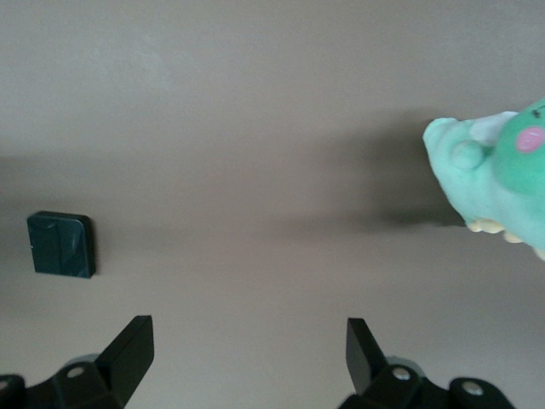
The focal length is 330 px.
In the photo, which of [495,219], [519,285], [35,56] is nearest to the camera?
[495,219]

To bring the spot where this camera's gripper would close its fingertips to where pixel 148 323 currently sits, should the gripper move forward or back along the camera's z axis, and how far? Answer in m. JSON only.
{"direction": "back", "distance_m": 0.020}

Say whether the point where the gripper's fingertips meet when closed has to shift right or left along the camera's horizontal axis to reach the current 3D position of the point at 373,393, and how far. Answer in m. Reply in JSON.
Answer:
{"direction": "right", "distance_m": 0.040}

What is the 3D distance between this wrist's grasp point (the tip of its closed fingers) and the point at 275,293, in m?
0.277

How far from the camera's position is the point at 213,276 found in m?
0.432

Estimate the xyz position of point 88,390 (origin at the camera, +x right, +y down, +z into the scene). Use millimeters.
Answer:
(-56, 56, 98)

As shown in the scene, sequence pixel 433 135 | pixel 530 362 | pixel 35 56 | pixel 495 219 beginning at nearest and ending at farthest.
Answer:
pixel 495 219 → pixel 433 135 → pixel 35 56 → pixel 530 362

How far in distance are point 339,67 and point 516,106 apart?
0.641ft

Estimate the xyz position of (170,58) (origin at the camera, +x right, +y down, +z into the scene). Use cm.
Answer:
(-11.2, -15.8, 35.1)

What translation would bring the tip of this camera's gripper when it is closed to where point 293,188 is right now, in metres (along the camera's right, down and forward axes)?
(0.033, -0.080, 0.226)

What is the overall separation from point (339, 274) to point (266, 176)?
0.157m

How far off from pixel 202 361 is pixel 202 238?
7.70 inches

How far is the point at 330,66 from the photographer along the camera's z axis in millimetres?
347

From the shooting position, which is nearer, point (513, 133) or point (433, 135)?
point (513, 133)

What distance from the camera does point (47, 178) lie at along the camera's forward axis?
1.314 ft

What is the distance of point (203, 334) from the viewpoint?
46.1 cm

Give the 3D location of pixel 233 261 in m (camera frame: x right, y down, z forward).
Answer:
(-0.052, 0.071, 0.423)

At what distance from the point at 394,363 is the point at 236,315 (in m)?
0.365

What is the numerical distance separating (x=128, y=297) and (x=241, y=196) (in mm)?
217

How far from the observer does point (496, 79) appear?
34.3 cm

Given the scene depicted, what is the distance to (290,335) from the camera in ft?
1.490

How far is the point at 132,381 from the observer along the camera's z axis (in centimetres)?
12.8

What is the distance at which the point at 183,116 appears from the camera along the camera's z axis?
37.0 centimetres

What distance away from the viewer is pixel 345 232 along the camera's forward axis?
15.89 inches

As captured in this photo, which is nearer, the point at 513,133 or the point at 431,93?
the point at 513,133

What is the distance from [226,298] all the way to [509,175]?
1.129 ft
